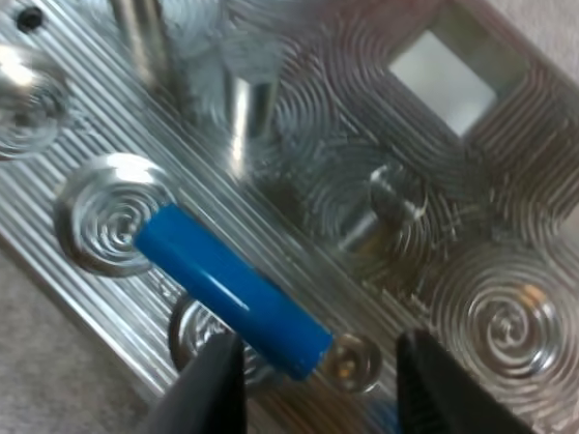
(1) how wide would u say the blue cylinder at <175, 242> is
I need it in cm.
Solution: 1.7 cm
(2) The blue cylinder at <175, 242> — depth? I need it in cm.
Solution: 18.6 cm
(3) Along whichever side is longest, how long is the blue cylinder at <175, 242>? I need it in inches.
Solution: 2.5 in
